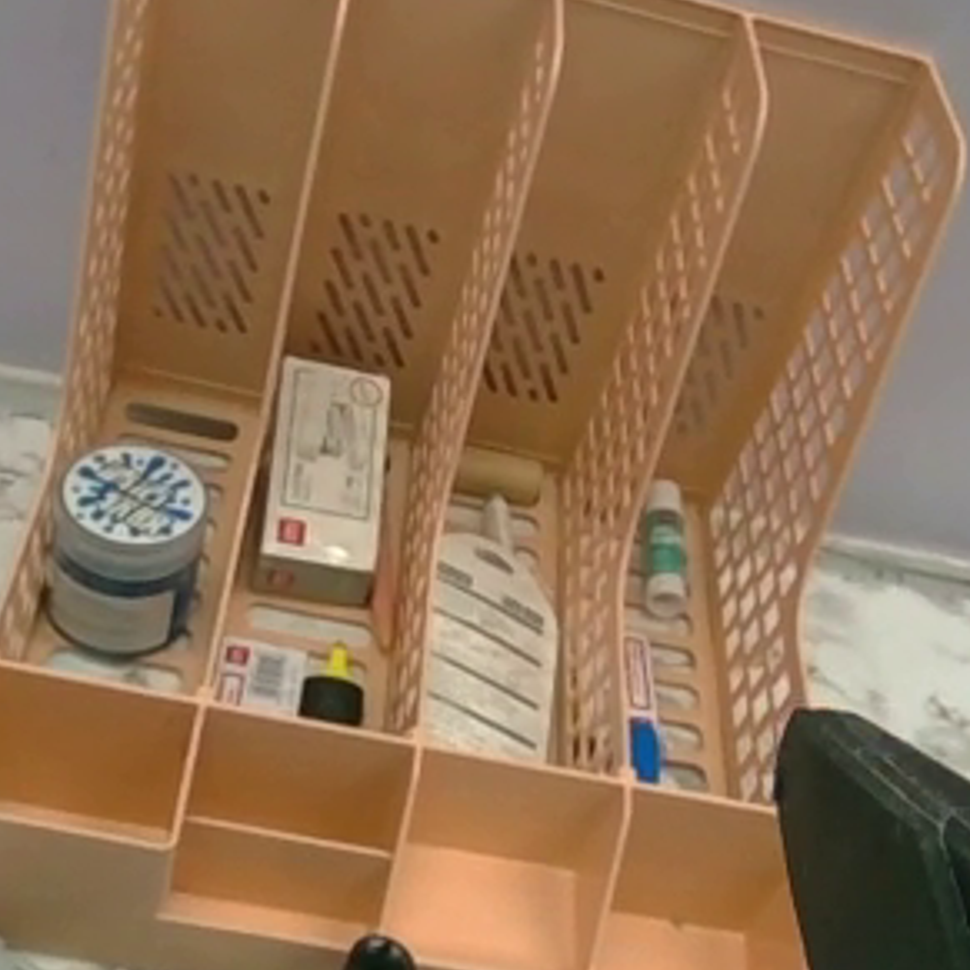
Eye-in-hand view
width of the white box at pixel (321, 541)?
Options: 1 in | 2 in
2 in
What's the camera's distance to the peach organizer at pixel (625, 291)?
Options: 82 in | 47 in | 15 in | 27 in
27 in
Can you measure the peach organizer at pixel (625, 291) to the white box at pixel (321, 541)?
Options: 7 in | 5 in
7 in
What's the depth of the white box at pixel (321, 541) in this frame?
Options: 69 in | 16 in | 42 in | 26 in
26 in
